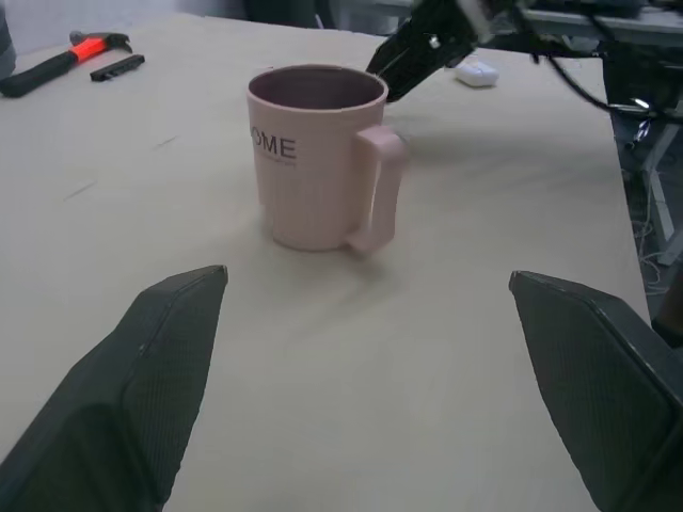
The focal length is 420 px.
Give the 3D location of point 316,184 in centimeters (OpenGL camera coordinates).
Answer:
(-1.3, 4.0, -22.8)

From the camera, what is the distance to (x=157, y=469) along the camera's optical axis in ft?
0.213

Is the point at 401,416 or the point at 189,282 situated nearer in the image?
the point at 189,282

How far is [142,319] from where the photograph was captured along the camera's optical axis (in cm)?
6.8

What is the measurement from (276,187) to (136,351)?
18.3cm

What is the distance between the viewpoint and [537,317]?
9.1 cm

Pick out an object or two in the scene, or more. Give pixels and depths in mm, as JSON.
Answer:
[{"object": "mug", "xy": [319, 160], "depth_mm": 220}, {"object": "small white earbud case", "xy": [475, 72], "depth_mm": 487}]

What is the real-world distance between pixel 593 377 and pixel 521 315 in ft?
0.100

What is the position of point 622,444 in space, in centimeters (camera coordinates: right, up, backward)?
(4.2, -2.8, -6.3)

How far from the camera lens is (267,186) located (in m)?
0.241

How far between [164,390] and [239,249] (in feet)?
0.688

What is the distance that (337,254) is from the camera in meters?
0.266

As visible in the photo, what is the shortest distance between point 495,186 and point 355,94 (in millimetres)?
147

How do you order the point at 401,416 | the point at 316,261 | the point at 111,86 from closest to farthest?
the point at 401,416, the point at 316,261, the point at 111,86

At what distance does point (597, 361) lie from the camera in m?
0.069

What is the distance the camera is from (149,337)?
0.210 feet

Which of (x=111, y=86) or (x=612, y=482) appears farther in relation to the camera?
(x=111, y=86)

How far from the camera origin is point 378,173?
0.215 m
